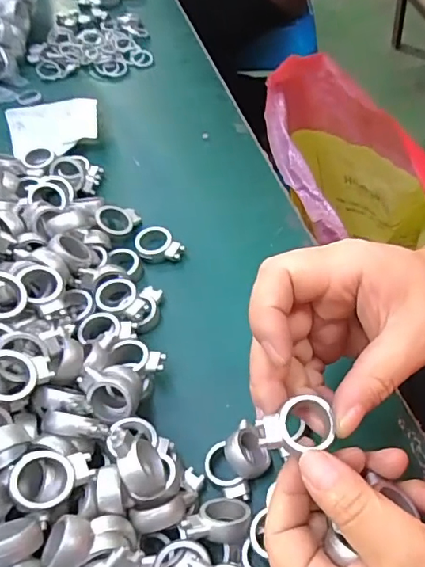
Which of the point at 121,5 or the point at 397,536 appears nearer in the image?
the point at 397,536

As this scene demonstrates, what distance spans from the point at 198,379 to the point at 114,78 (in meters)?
0.329

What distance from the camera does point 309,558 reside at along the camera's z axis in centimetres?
18.3

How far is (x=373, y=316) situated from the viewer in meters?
0.215

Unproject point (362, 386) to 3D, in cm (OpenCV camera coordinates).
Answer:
(6.5, 4.5, 20.3)

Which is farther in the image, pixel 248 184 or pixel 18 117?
pixel 18 117

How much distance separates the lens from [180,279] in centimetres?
36.6

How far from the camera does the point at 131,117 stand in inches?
19.29

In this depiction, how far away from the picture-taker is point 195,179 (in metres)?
0.430

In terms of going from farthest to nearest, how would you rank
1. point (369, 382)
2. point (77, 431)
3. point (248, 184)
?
point (248, 184) → point (77, 431) → point (369, 382)

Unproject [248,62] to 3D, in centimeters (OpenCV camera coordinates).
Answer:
(8.4, -41.4, 104.1)

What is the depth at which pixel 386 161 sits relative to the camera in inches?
25.72

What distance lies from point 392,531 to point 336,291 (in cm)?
9.9

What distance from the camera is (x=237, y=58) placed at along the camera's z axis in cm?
103.2

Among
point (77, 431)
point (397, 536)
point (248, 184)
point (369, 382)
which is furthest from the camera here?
point (248, 184)

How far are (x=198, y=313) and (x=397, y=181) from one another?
0.425 m

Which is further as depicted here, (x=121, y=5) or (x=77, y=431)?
(x=121, y=5)

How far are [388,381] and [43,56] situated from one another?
475 mm

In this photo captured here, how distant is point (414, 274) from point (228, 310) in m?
0.152

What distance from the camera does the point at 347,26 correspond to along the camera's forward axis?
1.834 meters

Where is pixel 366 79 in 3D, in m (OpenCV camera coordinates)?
(0.551, -0.696, 1.795)

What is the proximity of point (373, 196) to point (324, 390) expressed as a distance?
0.545m

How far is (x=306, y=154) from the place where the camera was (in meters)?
0.758
